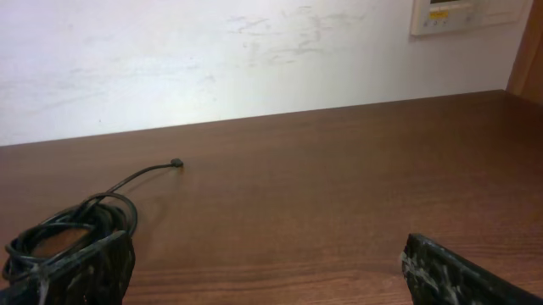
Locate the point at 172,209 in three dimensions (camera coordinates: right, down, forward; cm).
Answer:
(-13.3, 8.1, 37.9)

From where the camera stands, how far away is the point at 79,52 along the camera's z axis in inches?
21.27

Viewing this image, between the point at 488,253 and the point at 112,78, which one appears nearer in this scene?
the point at 488,253

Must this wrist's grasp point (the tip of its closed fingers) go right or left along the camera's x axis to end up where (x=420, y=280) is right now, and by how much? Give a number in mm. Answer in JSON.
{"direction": "right", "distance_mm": 47}

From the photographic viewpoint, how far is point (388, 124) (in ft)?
1.75

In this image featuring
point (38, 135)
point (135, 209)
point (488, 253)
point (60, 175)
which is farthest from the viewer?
point (38, 135)

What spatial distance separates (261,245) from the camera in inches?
12.25

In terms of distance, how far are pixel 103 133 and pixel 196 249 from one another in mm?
456

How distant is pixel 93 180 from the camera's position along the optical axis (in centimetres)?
46.3

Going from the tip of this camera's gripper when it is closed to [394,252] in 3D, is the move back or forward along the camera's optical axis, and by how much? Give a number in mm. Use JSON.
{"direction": "forward", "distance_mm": 191}

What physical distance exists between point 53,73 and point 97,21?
15.1cm

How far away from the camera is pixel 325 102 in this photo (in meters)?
0.62

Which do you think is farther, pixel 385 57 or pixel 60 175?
pixel 385 57

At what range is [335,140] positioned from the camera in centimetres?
50.1

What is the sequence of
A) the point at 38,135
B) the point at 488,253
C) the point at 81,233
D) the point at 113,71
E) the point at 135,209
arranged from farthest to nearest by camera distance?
the point at 38,135, the point at 113,71, the point at 135,209, the point at 81,233, the point at 488,253

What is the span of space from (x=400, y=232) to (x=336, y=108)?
37.4cm

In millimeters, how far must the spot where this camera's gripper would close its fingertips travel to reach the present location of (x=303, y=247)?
222

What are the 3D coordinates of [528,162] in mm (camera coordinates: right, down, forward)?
(371, 16, 392)

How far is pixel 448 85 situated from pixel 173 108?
2.031ft

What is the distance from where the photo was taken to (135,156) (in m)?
0.52

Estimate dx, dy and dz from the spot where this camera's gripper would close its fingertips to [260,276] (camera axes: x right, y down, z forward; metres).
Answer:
(-0.008, 0.092, 0.182)

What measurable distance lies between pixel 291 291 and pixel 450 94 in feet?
1.97

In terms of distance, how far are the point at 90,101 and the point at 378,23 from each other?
62.3 cm

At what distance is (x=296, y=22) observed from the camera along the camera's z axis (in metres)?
0.54

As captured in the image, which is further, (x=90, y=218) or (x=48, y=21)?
(x=48, y=21)

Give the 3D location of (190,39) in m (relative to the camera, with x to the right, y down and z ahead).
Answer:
(-0.155, -0.221, 0.541)

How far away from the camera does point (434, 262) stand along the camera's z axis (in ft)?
0.26
